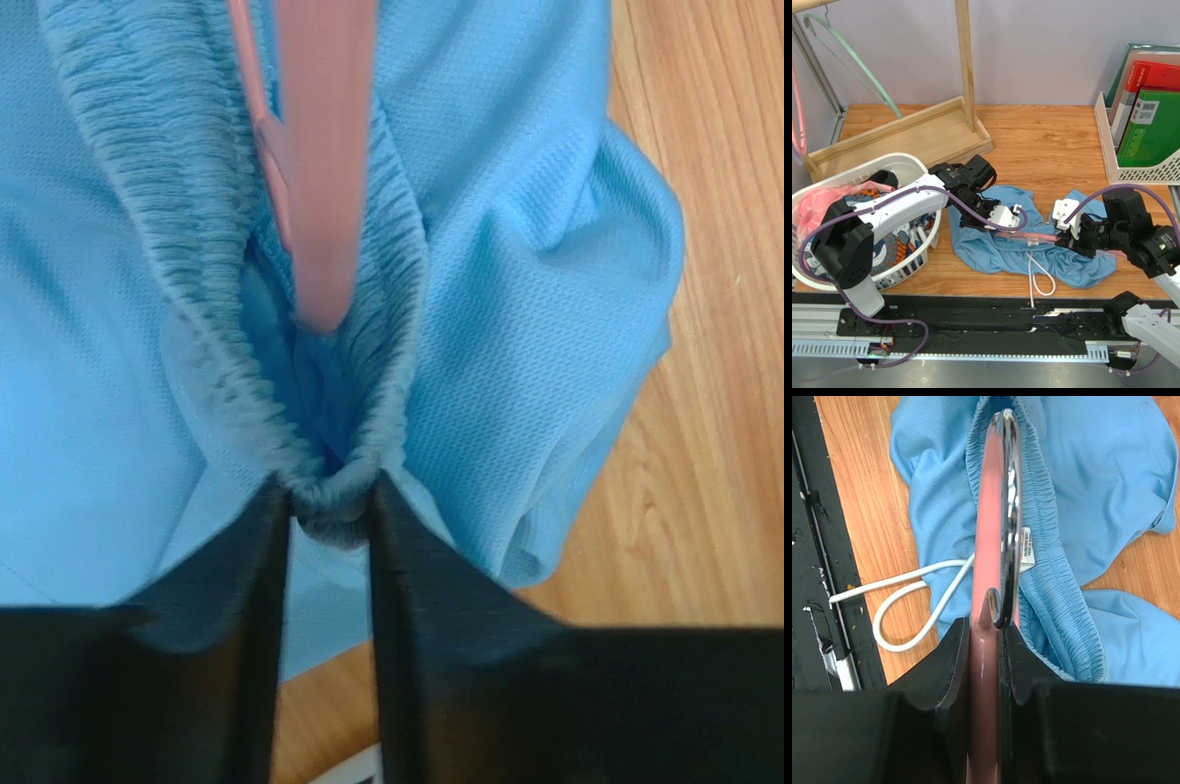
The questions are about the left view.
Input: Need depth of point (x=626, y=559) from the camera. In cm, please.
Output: 25 centimetres
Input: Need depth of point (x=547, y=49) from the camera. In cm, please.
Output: 18 centimetres
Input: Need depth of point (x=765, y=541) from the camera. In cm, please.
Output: 25 centimetres
